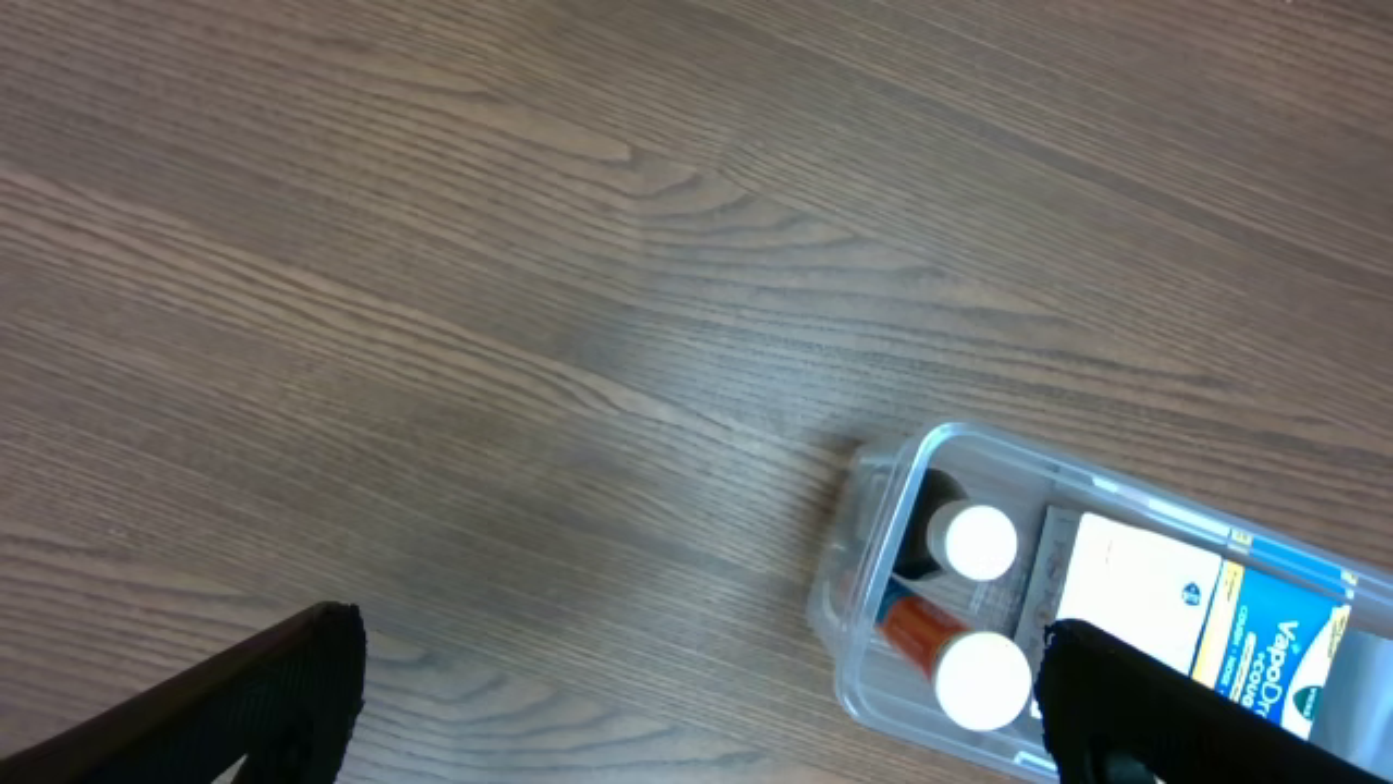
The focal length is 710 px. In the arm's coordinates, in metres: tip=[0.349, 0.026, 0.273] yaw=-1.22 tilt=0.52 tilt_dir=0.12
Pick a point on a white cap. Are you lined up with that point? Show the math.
White cap: pixel (984, 678)
Where the gripper would land: (627, 484)
Error right in the image ~ 0.121 m
Error up in the image ~ -0.058 m
Image right, in the arm's axes = (cos(yaw), sin(yaw)) = (cos(-1.22), sin(-1.22)) = (0.344, -0.939)
Image up, in the arm's axes = (-sin(yaw), cos(yaw)) = (0.939, 0.344)
Move = error right * image right + error up * image up = 0.121 * (0.344, -0.939) + (-0.058) * (0.939, 0.344) = (-0.013, -0.134) m
Goal = tip + move = (0.349, 0.026) + (-0.013, -0.134) = (0.336, -0.108) m
Distance to move = sqrt((-0.013)**2 + (-0.134)**2) = 0.135 m
Lined up (within 0.02 m)? 0.135 >= 0.02, so no
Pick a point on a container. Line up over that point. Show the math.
Container: pixel (897, 708)
Where the gripper would land: (627, 484)
Error right in the image ~ 0.126 m
Error up in the image ~ -0.101 m
Image right, in the arm's axes = (cos(yaw), sin(yaw)) = (cos(-1.22), sin(-1.22)) = (0.344, -0.939)
Image up, in the arm's axes = (-sin(yaw), cos(yaw)) = (0.939, 0.344)
Move = error right * image right + error up * image up = 0.126 * (0.344, -0.939) + (-0.101) * (0.939, 0.344) = (-0.051, -0.153) m
Goal = tip + move = (0.349, 0.026) + (-0.051, -0.153) = (0.298, -0.127) m
Distance to move = sqrt((-0.051)**2 + (-0.153)**2) = 0.161 m
Lined up to begin with (within 0.02 m)? 0.161 >= 0.02, so no
